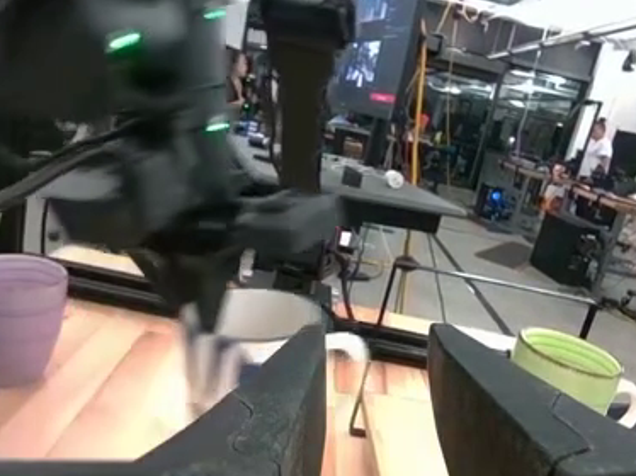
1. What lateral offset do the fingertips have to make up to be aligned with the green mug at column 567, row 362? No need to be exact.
Right by 18 centimeters
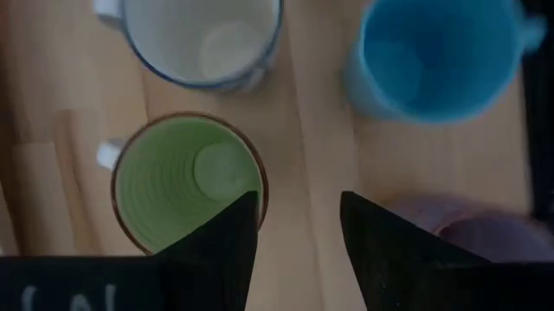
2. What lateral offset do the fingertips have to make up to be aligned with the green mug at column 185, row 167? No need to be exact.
Left by 9 centimeters
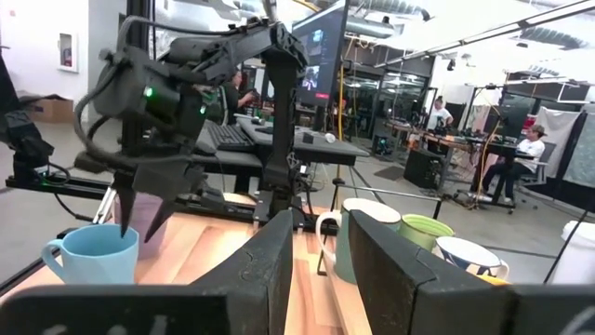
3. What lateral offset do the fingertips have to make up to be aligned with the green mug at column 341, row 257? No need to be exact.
Right by 7 centimeters
